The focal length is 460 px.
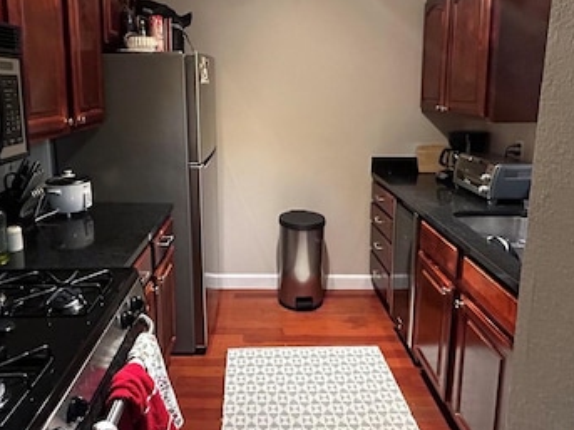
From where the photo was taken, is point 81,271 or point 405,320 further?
point 405,320

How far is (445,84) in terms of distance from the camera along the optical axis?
9.16 ft

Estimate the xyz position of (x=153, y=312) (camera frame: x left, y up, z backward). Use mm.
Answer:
(590, -410, -2041)

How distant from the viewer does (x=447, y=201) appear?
2574mm

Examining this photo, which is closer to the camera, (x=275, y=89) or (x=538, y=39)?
(x=538, y=39)

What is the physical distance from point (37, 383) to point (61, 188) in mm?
1362

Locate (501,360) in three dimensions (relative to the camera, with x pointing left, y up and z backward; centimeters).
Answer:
(-72, -48, -170)

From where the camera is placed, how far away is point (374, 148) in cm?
338

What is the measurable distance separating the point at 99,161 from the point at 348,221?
187 cm

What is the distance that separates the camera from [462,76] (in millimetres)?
2569

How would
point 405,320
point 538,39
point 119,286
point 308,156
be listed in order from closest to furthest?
point 119,286 < point 538,39 < point 405,320 < point 308,156

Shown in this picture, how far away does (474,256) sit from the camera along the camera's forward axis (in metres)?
1.79

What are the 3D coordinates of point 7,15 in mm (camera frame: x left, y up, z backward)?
(936, 666, -1411)

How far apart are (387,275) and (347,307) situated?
440 millimetres

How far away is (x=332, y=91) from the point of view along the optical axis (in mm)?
3243

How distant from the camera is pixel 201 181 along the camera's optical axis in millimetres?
2526

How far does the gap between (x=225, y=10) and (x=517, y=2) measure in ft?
5.90

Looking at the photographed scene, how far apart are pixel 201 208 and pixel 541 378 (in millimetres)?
2086

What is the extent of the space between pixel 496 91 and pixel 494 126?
81 cm

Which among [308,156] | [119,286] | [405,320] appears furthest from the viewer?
[308,156]

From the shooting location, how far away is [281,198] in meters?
3.45

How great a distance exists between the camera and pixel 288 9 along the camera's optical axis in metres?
3.05

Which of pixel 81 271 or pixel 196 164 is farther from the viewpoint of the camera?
pixel 196 164
